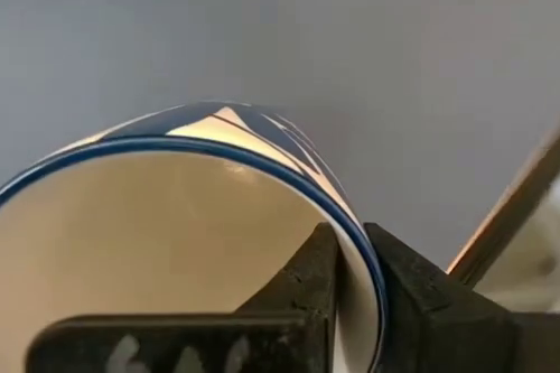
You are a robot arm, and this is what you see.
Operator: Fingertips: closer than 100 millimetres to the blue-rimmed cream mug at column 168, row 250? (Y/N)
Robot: Y
